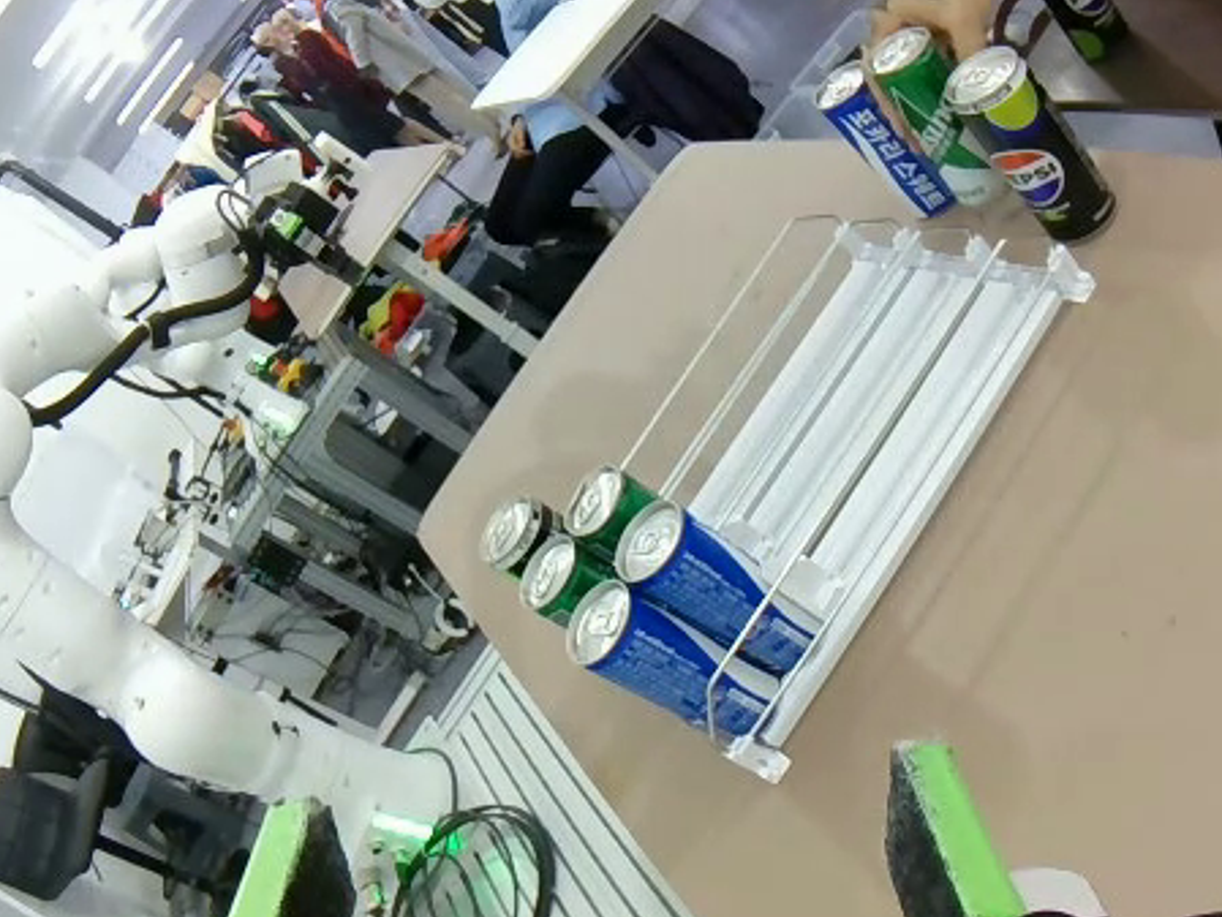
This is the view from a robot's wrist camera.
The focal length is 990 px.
**Plotting raw top-origin pixel (x, y) centers on a standard y-up chart, which point sits nearer the chart's top, the Pepsi can at x=997, y=93 or the blue can at x=621, y=638?**
the blue can

**To drag the Pepsi can at x=997, y=93 away from the centre of the photo, which way should it be pulled, right or left?**
right

**If the image were flipped top-to-bottom, would the Pepsi can at x=997, y=93 lie to the left or right of the blue can at x=621, y=638?**
right

**Suppose you tipped the photo onto its side so its top edge faced right. Which of the Pepsi can at x=997, y=93 or the blue can at x=621, y=638 would sit nearer the left edge?**
the blue can

